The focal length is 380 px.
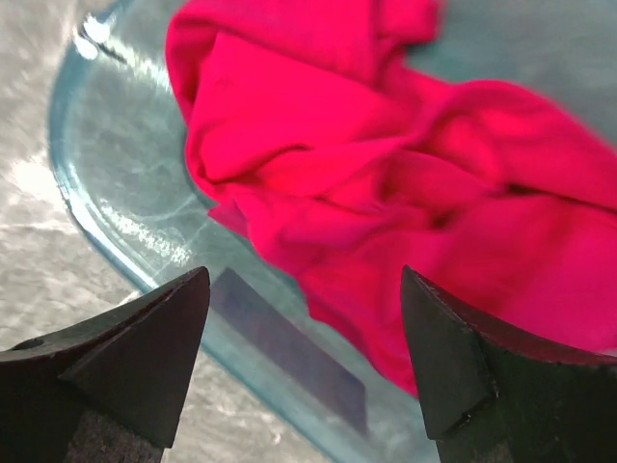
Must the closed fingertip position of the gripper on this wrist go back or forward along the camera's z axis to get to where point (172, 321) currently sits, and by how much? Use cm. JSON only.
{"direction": "back", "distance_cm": 3.8}

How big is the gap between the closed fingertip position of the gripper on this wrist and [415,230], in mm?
67

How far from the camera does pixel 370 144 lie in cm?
17.0

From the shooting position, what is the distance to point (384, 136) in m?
0.185

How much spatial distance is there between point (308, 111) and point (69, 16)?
0.627 feet

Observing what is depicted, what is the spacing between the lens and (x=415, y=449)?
0.948 feet

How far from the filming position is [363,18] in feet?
0.655

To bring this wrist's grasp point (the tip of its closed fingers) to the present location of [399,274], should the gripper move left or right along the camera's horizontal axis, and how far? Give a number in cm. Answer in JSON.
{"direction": "right", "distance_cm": 4.9}

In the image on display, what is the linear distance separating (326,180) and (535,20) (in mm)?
189

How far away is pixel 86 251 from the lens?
271 mm

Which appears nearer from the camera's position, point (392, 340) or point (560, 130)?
point (560, 130)

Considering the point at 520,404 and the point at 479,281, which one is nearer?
the point at 520,404

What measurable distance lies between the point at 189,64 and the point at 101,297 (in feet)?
0.607

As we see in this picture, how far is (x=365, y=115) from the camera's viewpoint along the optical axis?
0.599 ft

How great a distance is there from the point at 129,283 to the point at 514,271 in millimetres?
252

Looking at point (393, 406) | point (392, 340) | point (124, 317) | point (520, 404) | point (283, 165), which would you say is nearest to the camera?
point (520, 404)

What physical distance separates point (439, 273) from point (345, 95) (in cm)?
10.1

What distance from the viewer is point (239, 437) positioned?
0.954 ft

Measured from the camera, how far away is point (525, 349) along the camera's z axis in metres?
0.072

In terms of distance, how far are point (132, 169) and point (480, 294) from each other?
0.235 m

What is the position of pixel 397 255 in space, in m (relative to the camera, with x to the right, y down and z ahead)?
(0.041, 0.013, 0.192)

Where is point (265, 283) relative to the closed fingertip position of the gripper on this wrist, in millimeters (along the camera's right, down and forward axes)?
(-31, 20, 123)

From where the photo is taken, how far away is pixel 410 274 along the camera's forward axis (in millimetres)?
136

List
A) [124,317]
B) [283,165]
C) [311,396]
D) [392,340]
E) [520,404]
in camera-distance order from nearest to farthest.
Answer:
[520,404] → [124,317] → [283,165] → [311,396] → [392,340]

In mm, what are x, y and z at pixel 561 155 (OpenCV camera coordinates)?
(128, -38, 196)

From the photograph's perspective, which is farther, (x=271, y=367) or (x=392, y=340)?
(x=392, y=340)

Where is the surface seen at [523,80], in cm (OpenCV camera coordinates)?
(13.7, -9.8, 24.8)
